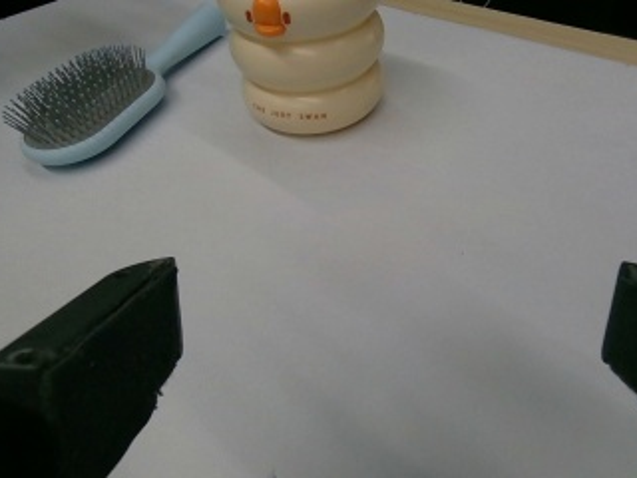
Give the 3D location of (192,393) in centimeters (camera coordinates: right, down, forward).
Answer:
(-5.4, 6.6, 18.8)

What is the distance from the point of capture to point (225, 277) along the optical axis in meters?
0.23

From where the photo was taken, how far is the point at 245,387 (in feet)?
0.61

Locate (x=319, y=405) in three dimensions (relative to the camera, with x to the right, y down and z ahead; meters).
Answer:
(0.001, 0.068, 0.177)

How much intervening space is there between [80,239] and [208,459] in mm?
157

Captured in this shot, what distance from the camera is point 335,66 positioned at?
0.856ft

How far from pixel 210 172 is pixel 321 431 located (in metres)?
0.18

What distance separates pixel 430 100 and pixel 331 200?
12.5 centimetres

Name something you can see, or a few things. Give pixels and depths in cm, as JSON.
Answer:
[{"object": "cream holder", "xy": [311, 68], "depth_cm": 25.9}, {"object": "hairbrush", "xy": [96, 98], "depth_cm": 32.0}]

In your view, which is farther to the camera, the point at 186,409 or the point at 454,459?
the point at 186,409

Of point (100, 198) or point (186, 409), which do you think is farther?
point (100, 198)

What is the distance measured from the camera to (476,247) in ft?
0.72

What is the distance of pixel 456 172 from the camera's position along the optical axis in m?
0.26

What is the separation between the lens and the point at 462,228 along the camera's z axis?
0.23 m

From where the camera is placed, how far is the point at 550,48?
0.35m

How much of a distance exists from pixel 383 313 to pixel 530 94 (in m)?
0.22

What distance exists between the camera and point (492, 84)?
32.2cm

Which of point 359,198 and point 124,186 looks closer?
point 359,198
